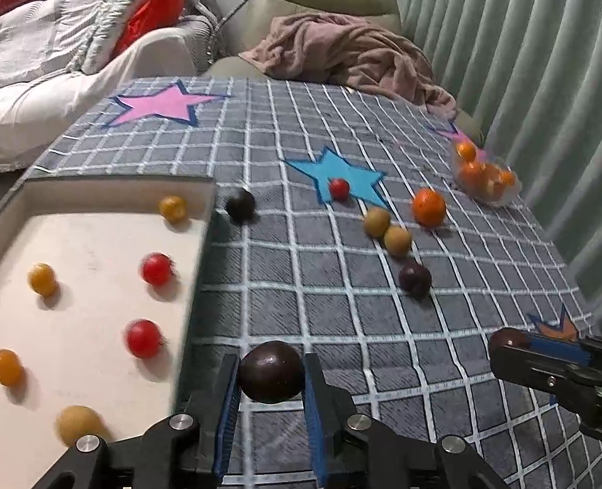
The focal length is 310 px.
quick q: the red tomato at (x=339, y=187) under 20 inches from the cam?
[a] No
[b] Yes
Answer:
b
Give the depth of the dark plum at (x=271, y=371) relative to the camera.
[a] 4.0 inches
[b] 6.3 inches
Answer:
a
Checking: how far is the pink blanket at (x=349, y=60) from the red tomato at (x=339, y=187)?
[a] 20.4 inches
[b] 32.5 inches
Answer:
b
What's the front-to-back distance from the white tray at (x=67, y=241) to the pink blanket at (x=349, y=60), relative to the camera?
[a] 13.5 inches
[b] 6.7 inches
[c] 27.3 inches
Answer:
c
